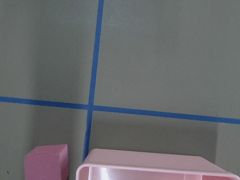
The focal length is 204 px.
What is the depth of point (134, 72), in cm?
40.0
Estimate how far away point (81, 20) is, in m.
0.395
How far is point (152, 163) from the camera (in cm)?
32.7
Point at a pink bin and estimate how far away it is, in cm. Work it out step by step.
Position in the image: (148, 170)
Endpoints: (76, 170), (225, 170)
Apparent size = 225 - 76 = 149 px
Physical size ≈ 23.2 cm
Distance = focal length · physical size / apparent size = 204 · 23.2 / 149 = 31.8 cm
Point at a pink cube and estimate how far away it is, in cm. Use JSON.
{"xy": [47, 167], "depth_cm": 33.8}
